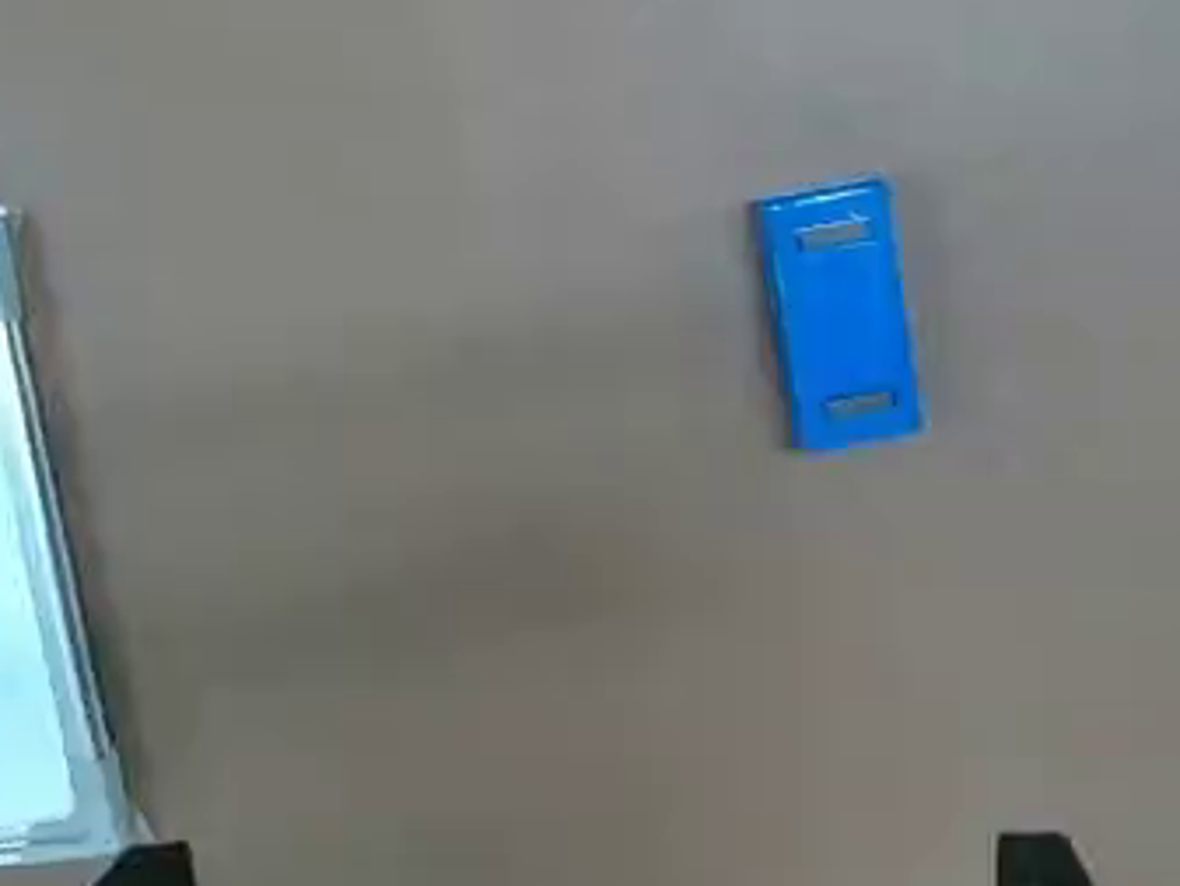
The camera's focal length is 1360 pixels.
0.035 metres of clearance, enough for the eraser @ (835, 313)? No
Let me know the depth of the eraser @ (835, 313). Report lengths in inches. 22.2 inches
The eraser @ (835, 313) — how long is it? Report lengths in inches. 4.3 inches
